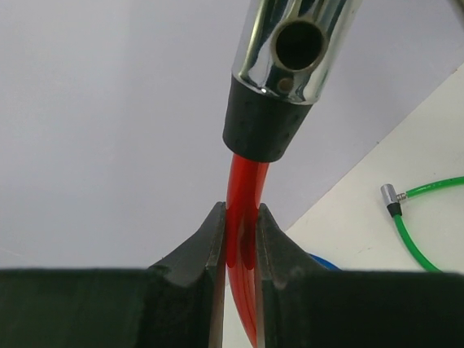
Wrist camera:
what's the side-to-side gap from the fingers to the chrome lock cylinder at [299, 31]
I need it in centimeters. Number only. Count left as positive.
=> -1.5
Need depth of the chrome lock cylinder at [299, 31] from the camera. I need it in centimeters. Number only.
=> 6.8
